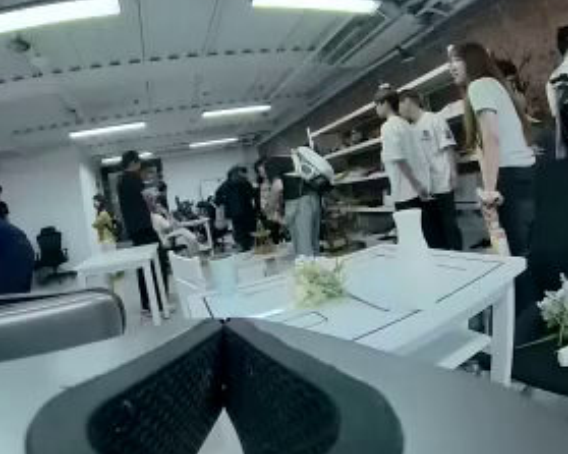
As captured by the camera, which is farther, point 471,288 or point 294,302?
point 294,302

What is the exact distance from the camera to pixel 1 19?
3.778 feet

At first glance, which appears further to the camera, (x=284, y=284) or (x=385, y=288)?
(x=284, y=284)

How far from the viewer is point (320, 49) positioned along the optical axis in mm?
3635

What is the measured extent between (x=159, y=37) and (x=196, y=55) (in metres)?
0.669

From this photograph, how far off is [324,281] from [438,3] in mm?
3166

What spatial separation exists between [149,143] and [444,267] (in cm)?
452.9

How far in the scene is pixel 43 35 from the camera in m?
1.906

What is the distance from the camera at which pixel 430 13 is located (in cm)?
267.4

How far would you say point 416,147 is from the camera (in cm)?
238.2

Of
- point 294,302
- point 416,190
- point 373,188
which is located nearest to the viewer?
point 294,302

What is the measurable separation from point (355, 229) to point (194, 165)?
8.953 feet

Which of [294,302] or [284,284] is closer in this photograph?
[294,302]

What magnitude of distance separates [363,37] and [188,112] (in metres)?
2.792

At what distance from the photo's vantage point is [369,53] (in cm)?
357.4

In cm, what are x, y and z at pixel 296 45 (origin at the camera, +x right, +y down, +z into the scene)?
(22.7, -231.8, 356.6)

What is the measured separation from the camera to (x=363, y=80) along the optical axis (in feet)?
13.850

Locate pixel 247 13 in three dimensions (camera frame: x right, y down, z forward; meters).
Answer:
(-0.299, -2.098, 2.563)

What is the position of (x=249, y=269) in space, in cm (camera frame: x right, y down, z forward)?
(-32.4, 41.5, 297.4)

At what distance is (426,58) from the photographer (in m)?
3.178

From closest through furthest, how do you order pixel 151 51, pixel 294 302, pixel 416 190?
pixel 294 302
pixel 416 190
pixel 151 51

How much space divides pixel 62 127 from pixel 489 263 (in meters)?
5.121

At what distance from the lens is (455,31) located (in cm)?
273.5
